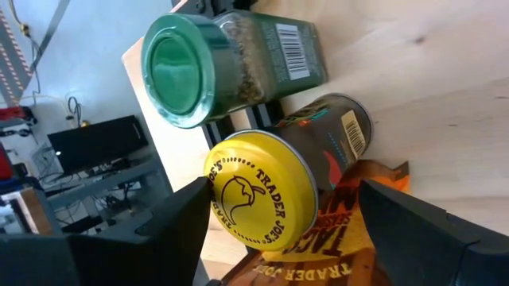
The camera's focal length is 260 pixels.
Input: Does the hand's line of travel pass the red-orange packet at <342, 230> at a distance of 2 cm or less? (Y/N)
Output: N
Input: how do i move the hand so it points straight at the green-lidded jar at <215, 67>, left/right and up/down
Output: left: 2.5 cm; up: 5.0 cm
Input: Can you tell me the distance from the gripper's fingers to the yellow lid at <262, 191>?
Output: 2.2 cm
